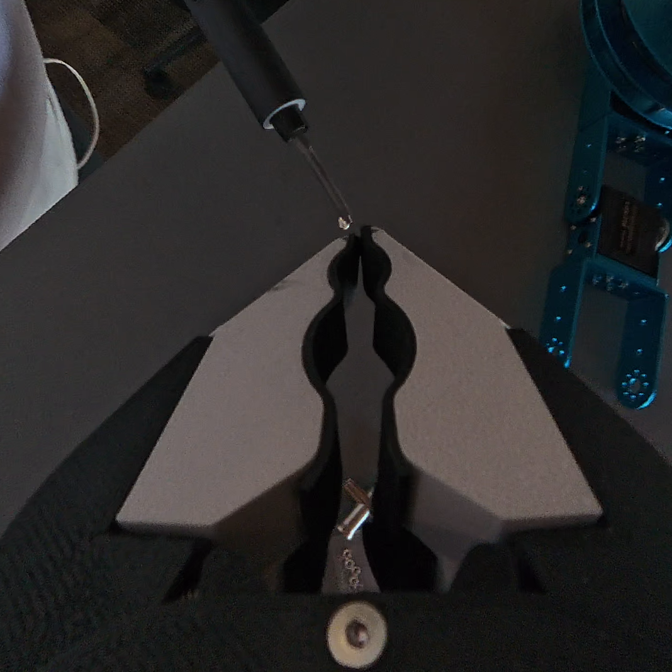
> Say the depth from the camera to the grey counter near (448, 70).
It's roughly 26.7 centimeters from the lens.
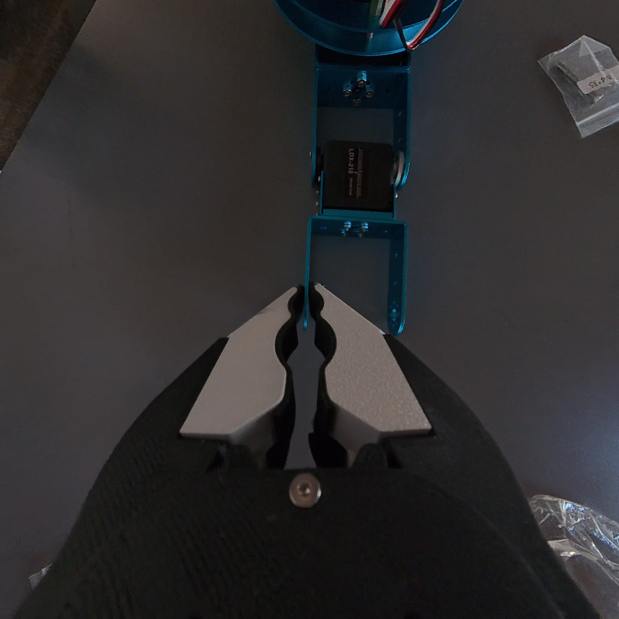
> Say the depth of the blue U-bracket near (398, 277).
It's roughly 15.2 centimeters from the lens.
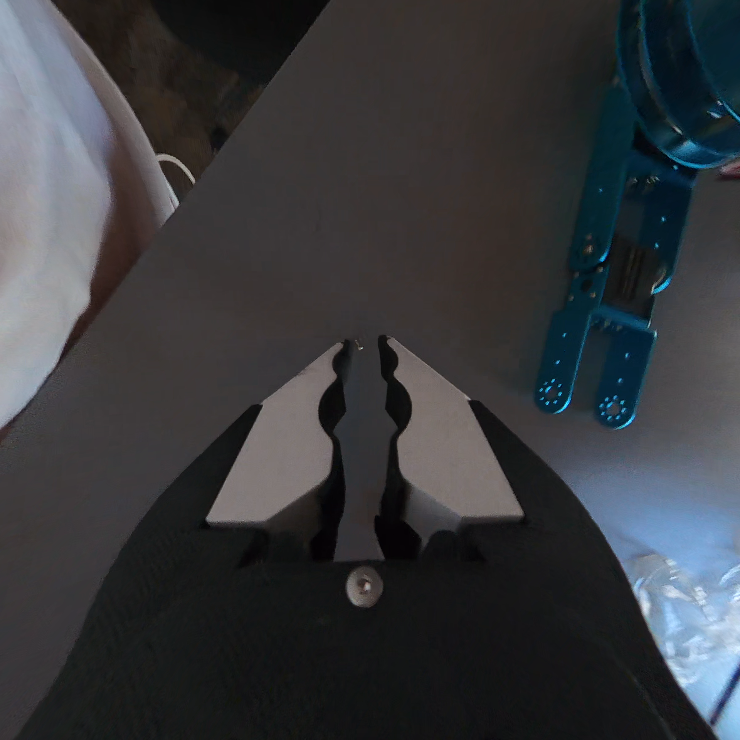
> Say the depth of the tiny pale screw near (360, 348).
It's roughly 17.0 centimeters from the lens.
